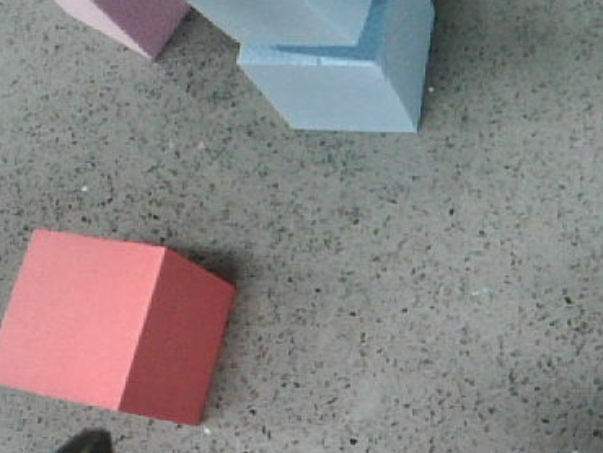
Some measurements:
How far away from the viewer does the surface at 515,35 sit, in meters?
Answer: around 0.350m
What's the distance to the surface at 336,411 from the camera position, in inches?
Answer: around 12.7in
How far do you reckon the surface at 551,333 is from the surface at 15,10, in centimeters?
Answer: around 33.3cm
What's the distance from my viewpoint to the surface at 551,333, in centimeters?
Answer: around 30.2cm
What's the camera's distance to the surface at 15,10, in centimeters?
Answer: around 45.8cm
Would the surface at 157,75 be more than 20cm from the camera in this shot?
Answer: yes
